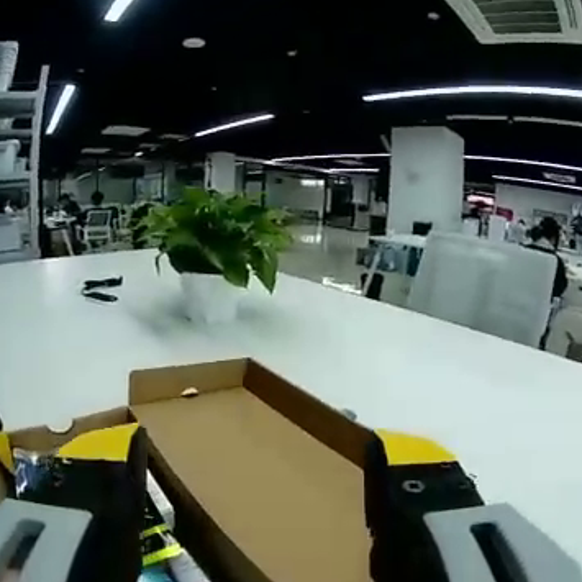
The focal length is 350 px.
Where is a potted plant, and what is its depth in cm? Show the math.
Pixel: (218, 238)
Endpoints: (179, 271), (272, 209)
Span in the image = √((272 - 179)² + (271 - 209)²) = 112 px
Actual span ≈ 25.4 cm
Depth = focal length · actual span / span in the image = 350 · 25.4 / 112 = 79.4 cm
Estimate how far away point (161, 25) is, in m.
2.461
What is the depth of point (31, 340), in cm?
66.7
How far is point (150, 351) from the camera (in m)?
0.667
